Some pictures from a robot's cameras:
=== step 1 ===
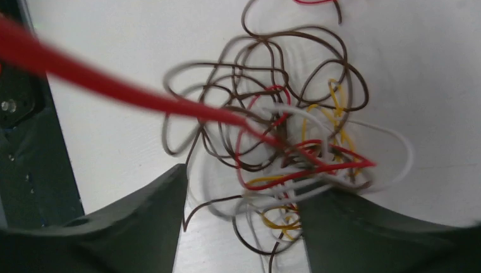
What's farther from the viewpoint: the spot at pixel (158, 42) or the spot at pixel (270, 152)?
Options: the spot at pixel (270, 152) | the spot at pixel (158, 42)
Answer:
the spot at pixel (158, 42)
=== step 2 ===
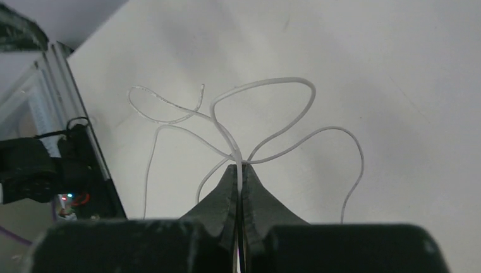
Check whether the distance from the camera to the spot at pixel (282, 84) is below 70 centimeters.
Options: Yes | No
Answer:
Yes
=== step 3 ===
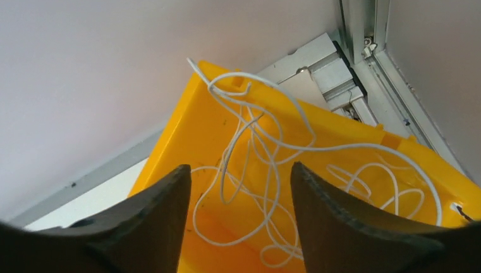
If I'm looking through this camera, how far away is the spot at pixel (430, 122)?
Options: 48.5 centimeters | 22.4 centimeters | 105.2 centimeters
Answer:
22.4 centimeters
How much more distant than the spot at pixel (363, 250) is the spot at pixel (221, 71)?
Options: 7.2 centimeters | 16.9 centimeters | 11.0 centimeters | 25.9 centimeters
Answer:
11.0 centimeters
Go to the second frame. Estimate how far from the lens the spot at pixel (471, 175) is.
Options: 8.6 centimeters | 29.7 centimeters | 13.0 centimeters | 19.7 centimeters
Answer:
29.7 centimeters
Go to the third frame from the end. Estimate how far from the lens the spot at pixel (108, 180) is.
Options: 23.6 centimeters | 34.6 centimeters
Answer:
23.6 centimeters
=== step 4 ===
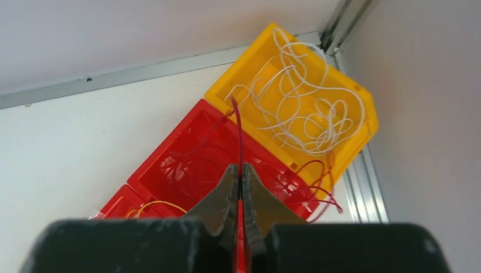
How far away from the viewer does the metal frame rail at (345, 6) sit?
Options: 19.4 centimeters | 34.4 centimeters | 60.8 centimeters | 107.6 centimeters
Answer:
34.4 centimeters
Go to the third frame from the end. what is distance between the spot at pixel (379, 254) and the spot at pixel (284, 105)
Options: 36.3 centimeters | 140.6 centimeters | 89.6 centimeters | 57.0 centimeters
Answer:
36.3 centimeters
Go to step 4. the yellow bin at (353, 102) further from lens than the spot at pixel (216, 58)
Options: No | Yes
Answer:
No
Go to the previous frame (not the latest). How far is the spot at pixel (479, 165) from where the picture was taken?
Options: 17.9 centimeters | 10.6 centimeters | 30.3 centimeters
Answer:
17.9 centimeters
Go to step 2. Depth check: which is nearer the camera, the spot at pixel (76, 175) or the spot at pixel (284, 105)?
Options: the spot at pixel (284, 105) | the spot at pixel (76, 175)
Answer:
the spot at pixel (284, 105)
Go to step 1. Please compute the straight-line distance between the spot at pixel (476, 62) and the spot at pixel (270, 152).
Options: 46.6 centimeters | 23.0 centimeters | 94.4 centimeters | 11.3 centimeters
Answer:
11.3 centimeters
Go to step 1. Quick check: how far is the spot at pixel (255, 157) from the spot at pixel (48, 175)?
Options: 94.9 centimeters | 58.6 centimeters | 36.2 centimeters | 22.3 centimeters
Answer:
22.3 centimeters
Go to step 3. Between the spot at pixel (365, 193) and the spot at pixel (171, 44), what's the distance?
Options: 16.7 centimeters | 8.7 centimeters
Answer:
16.7 centimeters
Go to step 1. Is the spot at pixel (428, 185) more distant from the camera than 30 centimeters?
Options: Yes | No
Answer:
No
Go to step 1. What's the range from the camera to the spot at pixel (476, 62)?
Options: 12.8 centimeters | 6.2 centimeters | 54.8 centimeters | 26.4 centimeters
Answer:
12.8 centimeters
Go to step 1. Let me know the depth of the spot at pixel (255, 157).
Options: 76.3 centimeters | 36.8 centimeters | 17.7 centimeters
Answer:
17.7 centimeters
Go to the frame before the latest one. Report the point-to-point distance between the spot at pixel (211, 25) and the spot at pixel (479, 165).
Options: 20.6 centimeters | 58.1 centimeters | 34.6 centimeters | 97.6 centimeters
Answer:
20.6 centimeters
